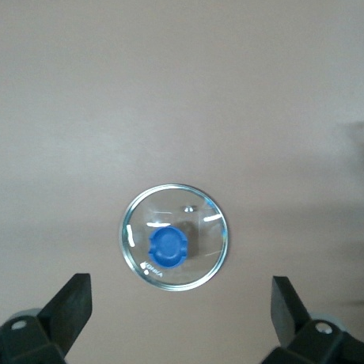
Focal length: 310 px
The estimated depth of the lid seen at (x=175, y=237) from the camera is 17.3 in.
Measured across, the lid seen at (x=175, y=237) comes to 6.8 in.
